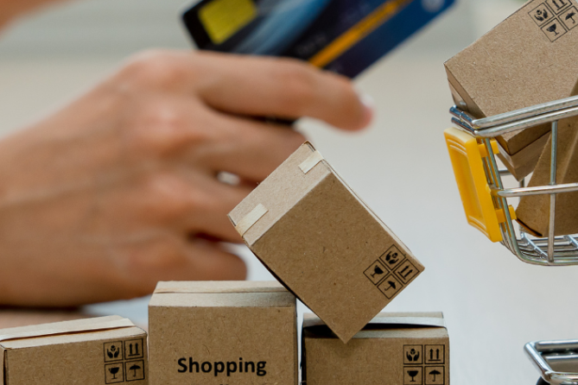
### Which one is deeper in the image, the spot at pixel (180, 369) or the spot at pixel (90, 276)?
The spot at pixel (90, 276).

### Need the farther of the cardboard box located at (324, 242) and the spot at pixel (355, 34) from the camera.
The spot at pixel (355, 34).

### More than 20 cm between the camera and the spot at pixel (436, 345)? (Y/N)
Y.

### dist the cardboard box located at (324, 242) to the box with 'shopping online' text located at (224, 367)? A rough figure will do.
4 cm.

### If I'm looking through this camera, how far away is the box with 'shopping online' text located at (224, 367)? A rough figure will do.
37 cm.

